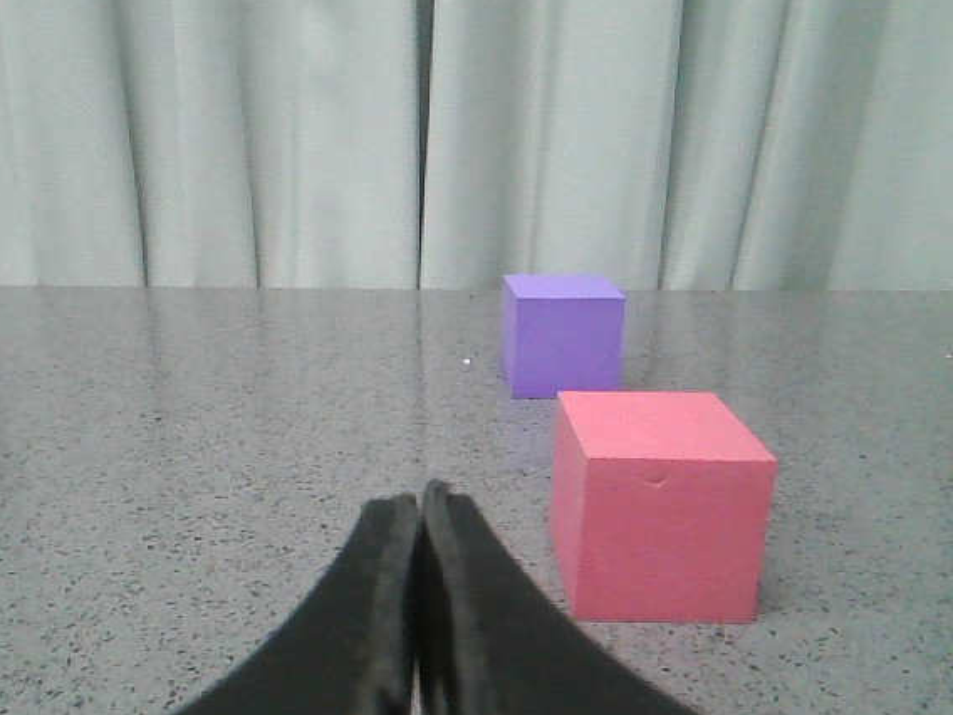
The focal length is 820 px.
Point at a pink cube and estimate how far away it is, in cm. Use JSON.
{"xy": [663, 480], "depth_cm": 25.8}
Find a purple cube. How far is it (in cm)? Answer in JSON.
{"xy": [562, 321], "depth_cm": 45.6}
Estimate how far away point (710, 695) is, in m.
0.242
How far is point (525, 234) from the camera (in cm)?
72.5
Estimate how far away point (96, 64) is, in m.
0.659
